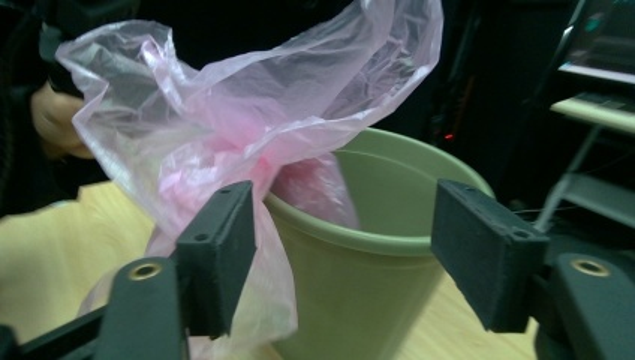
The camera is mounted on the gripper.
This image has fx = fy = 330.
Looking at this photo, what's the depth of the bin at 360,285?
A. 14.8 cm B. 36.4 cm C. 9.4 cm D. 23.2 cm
D. 23.2 cm

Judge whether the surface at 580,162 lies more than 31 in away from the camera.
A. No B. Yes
B. Yes

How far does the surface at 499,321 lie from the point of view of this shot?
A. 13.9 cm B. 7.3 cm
B. 7.3 cm

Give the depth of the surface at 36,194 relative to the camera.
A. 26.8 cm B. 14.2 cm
A. 26.8 cm

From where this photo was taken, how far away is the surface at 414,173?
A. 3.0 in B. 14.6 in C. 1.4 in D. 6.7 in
B. 14.6 in

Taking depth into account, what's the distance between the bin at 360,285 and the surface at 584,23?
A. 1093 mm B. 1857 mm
B. 1857 mm

